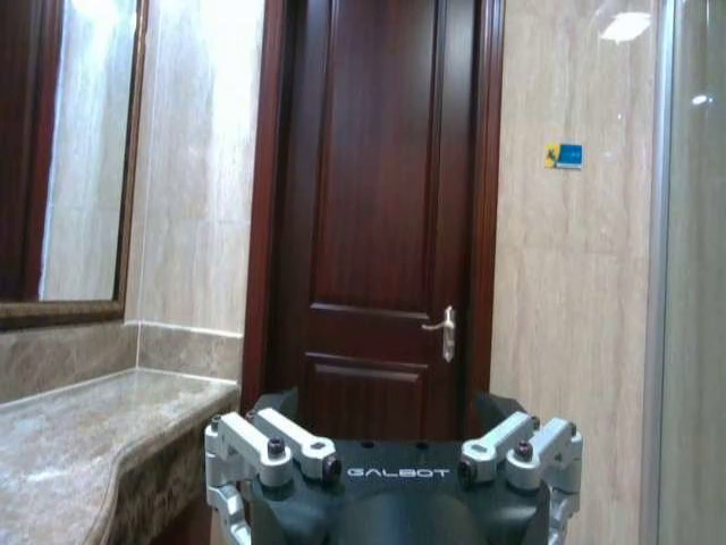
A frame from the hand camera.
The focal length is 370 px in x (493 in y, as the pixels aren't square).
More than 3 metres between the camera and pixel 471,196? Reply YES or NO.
NO.
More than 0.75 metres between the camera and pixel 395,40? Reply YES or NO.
YES.
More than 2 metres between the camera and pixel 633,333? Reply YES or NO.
NO.
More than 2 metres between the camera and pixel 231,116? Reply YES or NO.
NO.
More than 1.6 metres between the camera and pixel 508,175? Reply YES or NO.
NO.
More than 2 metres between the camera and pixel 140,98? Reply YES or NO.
NO.
